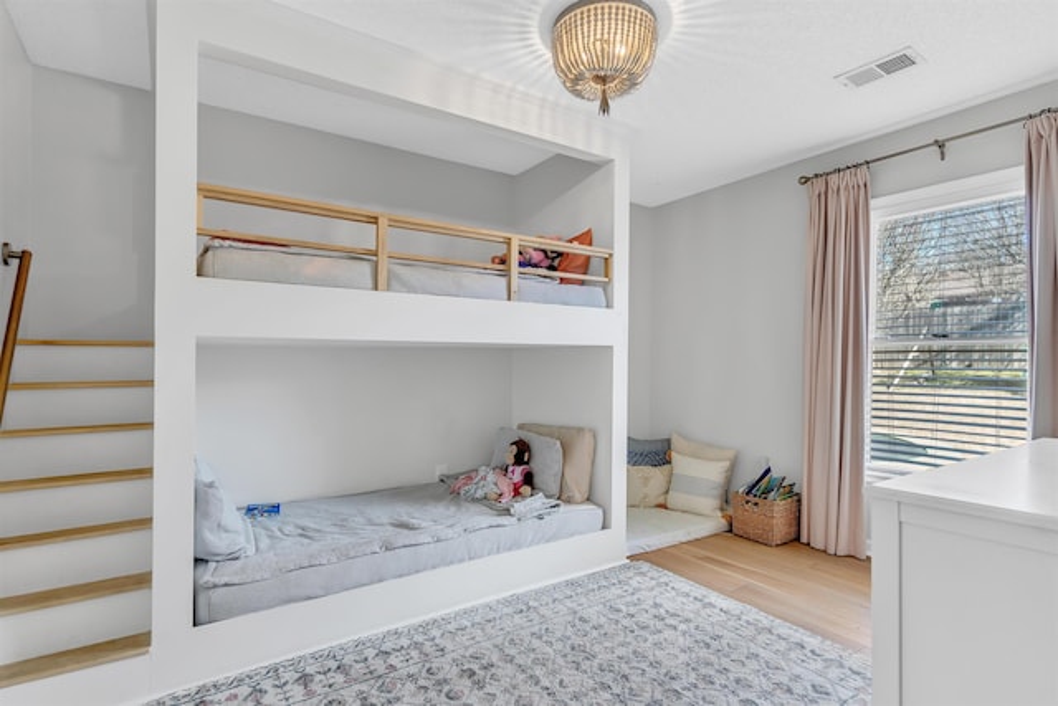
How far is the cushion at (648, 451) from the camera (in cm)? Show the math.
Edge pixels: (626, 451), (670, 451)
True size ≈ 35.7 cm
Size in pixels = 670 − 626 = 44 px
Focal length ≈ 540 px
Distance = focal length × true size / size in pixels = 540 × 35.7 / 44 = 438.1 cm
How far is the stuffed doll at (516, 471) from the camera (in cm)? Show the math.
Edge pixels: (515, 439), (520, 496)
True size ≈ 37.0 cm
Size in pixels = √((520 − 515)² + (496 − 439)²) = 57 px
Distance = focal length × true size / size in pixels = 540 × 37.0 / 57 = 350.5 cm
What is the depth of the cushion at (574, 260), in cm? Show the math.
Edge pixels: (587, 228), (579, 285)
True size ≈ 35.4 cm
Size in pixels = √((587 − 579)² + (285 − 228)²) = 58 px
Distance = focal length × true size / size in pixels = 540 × 35.4 / 58 = 329.6 cm
